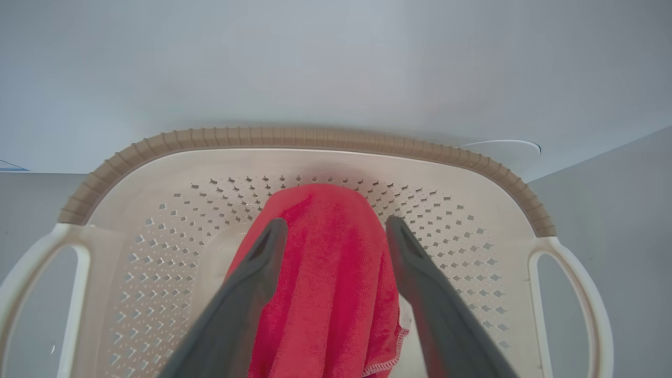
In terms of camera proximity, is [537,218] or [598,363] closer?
[598,363]

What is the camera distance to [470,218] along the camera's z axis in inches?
8.39

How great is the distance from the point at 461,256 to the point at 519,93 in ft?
0.44

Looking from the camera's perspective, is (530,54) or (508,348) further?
(508,348)

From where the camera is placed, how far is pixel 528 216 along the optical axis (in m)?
0.17

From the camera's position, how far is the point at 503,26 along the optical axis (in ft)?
0.37

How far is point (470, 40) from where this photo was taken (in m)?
0.12

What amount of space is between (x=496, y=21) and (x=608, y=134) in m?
0.14

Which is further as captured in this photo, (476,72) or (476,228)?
(476,228)

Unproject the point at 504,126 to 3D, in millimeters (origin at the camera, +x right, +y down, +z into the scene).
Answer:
(125, -57, 188)

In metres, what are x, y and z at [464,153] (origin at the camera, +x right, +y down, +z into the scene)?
(0.094, -0.036, 0.189)

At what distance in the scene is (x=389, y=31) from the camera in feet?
0.41

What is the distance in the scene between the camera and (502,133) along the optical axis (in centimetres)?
19.8

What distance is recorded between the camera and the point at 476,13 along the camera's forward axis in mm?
109

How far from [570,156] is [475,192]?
3.95 inches

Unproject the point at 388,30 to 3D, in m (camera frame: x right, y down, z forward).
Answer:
(0.026, -0.086, 0.126)

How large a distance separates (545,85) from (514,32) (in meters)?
0.05

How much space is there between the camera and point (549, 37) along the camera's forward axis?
0.11 meters

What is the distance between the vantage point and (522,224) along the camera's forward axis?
0.18 metres

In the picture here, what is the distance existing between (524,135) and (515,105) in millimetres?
46

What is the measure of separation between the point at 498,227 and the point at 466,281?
0.06 metres
